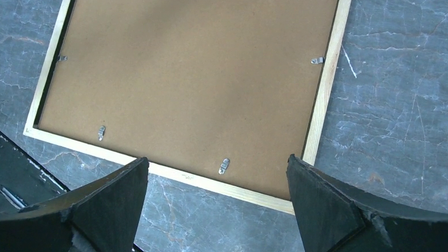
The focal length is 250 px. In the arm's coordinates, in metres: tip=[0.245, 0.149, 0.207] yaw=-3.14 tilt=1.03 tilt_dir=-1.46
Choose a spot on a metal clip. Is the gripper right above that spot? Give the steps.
Metal clip: pixel (225, 164)
Spot straight below the gripper: (242, 165)
Offset right in the picture ≈ -0.025 m
Offset up in the picture ≈ 0.000 m
Picture right, in the arm's axes = (cos(yaw), sin(yaw)) = (cos(-3.14), sin(-3.14)) = (-1.000, -0.002)
Picture up, in the arm's axes = (-sin(yaw), cos(yaw)) = (0.002, -1.000)
Move = offset right × picture right + offset up × picture up = -0.025 × (-1.000, -0.002) + 0.000 × (0.002, -1.000) = (0.025, 0.000) m
Target = tip + move = (0.245, 0.149) + (0.025, 0.000) = (0.270, 0.149) m
Distance to move = √(0.025² + 0.000²) = 0.025 m
Lined up (within 0.02 m)? 0.025 ≥ 0.02, so no
